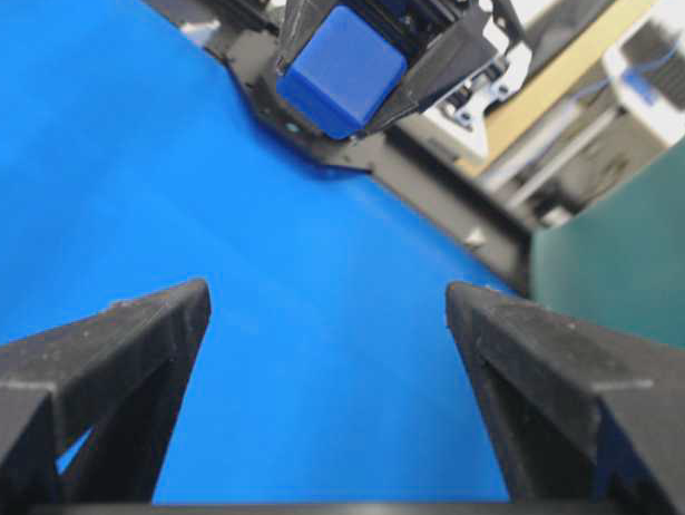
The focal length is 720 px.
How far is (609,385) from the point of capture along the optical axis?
0.290 ft

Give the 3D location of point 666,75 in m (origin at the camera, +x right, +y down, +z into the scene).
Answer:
(0.984, -0.553, 2.198)

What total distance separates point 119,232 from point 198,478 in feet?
0.61

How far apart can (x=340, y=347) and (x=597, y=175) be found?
257.5 centimetres

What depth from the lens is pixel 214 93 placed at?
0.70 metres

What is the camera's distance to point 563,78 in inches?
91.73

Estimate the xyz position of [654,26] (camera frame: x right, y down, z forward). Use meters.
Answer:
(0.941, -0.698, 2.184)

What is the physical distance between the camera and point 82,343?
0.350 ft

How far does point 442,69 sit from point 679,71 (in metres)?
2.14

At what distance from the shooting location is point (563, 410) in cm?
9.8

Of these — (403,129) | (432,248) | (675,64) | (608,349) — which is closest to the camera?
(608,349)

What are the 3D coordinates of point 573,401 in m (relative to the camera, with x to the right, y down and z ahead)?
(0.030, 0.019, 0.094)

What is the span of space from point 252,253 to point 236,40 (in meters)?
0.28

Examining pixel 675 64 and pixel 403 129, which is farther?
pixel 675 64

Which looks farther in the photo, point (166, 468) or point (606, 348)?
point (166, 468)

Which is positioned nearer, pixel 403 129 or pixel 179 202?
pixel 179 202

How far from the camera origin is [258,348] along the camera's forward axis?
54.3cm

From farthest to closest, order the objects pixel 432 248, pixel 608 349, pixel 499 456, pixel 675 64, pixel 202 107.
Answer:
pixel 675 64, pixel 432 248, pixel 202 107, pixel 499 456, pixel 608 349

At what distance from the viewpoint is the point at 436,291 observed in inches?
29.06

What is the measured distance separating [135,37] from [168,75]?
47 millimetres

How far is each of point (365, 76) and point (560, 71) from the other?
2.18m

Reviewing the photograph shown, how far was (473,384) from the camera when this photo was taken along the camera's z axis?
0.14 m

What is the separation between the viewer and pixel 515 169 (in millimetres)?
2514
